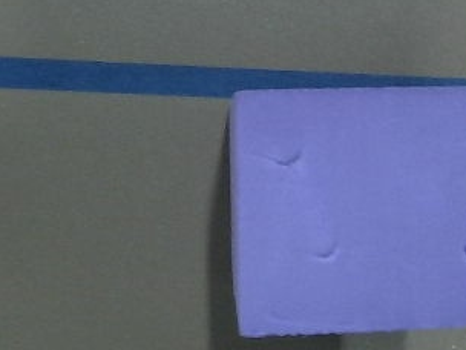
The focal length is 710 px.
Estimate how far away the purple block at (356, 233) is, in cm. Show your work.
Physical span ≈ 5.9 cm
Endpoints: (354, 90), (359, 331)
Span in pixels = √((359 - 354)² + (331 - 90)²) = 241 px
Depth = focal length · physical span / span in pixels = 710 · 5.9 / 241 = 17.4 cm
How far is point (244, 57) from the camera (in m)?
0.229
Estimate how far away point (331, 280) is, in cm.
17.2
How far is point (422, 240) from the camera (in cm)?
17.3
